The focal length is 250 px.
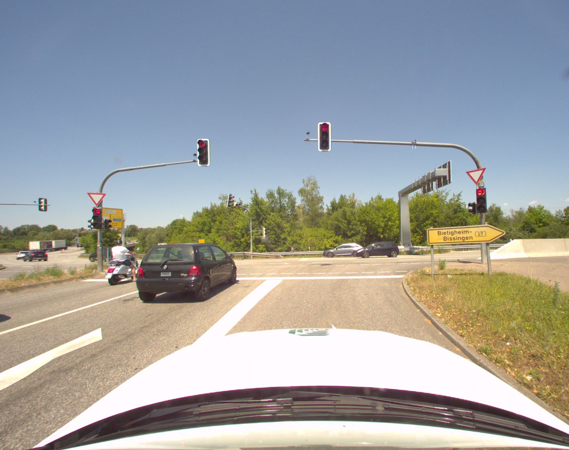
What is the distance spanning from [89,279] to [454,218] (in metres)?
40.4

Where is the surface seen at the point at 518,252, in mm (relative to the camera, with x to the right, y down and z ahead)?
(13886, 1603, 13581)

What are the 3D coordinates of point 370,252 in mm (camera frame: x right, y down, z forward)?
(7828, 2482, 21976)

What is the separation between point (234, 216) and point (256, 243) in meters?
8.13

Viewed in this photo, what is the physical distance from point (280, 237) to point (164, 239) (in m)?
50.6

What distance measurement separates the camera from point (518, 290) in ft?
14.8

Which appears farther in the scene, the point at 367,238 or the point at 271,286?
the point at 367,238

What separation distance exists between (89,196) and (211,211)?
37.0 m

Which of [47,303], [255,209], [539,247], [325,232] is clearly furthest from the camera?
[255,209]

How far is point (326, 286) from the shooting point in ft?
24.3

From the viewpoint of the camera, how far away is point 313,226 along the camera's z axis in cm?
4354

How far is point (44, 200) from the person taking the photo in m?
29.2

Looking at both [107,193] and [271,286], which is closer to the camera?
[271,286]

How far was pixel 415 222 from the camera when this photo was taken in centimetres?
3611

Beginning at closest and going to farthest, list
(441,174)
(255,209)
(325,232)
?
(441,174) < (325,232) < (255,209)

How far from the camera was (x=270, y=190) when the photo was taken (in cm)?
4277

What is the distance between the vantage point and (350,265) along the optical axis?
1341cm

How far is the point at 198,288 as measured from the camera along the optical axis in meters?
6.11

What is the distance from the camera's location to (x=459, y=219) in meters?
33.5

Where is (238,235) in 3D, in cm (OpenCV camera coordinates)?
(-687, 161, 3862)

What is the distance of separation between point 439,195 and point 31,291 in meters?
48.0

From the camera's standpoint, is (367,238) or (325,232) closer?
(367,238)

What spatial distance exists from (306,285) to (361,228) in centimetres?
2596
